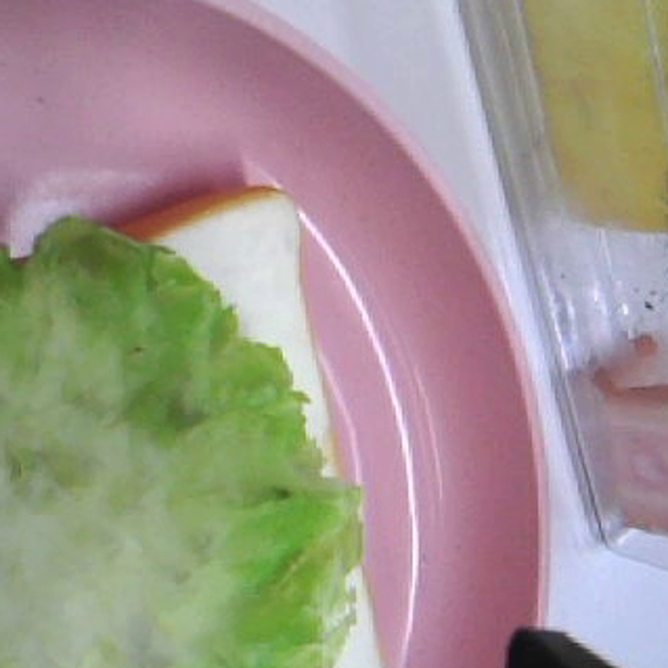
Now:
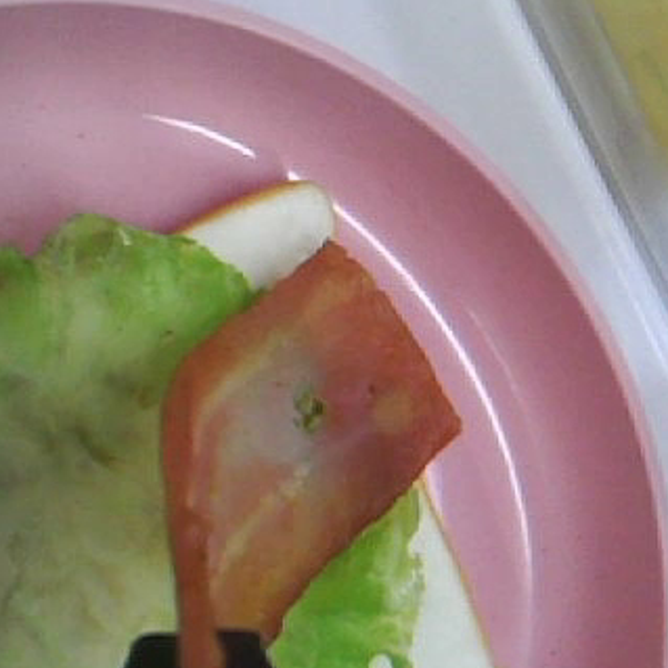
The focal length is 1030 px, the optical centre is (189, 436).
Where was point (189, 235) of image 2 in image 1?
[165, 242]
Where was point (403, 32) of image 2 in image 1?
[355, 14]
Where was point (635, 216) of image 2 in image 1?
[528, 232]
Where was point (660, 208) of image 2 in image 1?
[555, 230]
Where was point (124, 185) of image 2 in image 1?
[81, 160]
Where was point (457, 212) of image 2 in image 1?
[411, 234]
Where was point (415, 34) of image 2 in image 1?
[366, 18]
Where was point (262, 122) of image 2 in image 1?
[238, 113]
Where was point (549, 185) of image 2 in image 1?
[462, 193]
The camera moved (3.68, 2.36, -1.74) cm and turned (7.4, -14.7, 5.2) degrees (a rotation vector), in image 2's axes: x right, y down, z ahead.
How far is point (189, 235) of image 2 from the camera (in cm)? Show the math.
In image 1: (165, 242)
Lens distortion: small
Corrected for the turn = (165, 242) rotated by (-7.4, 14.7, -5.2) degrees = (420, 365)
Disparity in x = 420 - 189 = 231 px
Pixels from centre = 420 - 189 = 231 px
Depth = (focal length × move right - pixels from centre × move ahead) / disparity = (1030 × 3.68 - 231 × (-1.74)) / 231 = (3790.4 - (-401.94)) / 231 = 4192.34 / 231 = 18.1 cm
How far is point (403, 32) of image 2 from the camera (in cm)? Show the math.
In image 1: (355, 14)
Lens distortion: small
Corrected for the turn = (355, 14) rotated by (-7.4, 14.7, -5.2) degrees = (594, 113)
Disparity in x = 594 - 403 = 191 px
Pixels from centre = 594 - 189 = 405 px
Depth = (focal length × move right - pixels from centre × move ahead) / disparity = (1030 × 3.68 - 405 × (-1.74)) / 191 = (3790.4 - (-704.7)) / 191 = 4495.1 / 191 = 23.5 cm
